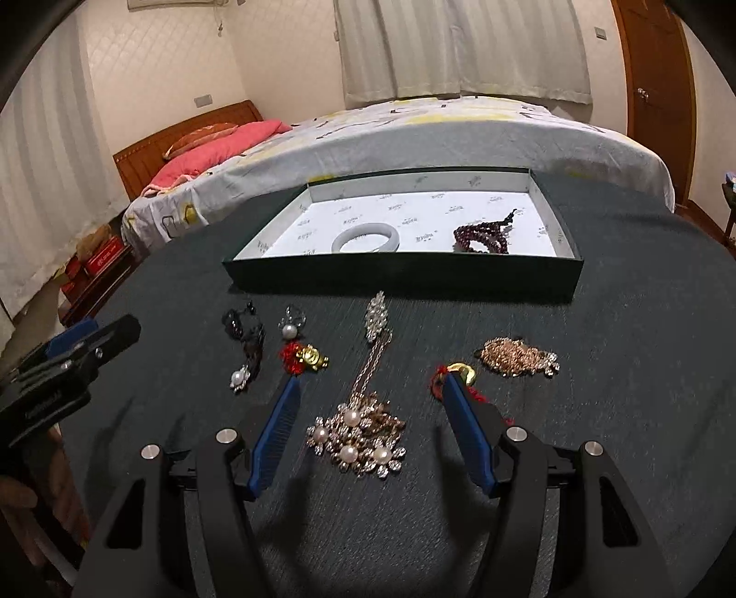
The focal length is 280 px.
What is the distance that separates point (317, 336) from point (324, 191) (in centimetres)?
28.2

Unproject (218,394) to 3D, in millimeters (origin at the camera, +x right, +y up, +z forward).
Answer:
(-117, -65, 185)

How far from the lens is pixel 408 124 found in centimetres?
49.5

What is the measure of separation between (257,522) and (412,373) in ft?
0.426

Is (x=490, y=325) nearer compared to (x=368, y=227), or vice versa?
(x=490, y=325)

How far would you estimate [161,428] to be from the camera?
0.551 ft

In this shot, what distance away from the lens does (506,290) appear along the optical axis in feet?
0.634

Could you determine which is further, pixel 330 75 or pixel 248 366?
pixel 330 75

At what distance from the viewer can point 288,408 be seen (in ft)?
0.322

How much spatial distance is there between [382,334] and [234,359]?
0.399 feet

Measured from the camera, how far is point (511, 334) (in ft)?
0.560

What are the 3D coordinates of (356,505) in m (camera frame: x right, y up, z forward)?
(-0.007, -0.098, 0.116)

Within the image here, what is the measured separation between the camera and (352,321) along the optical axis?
8.33 inches

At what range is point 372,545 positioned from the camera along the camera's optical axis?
99mm

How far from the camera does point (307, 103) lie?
171.1cm

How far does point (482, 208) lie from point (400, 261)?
0.167 m

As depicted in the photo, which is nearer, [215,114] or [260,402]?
[260,402]
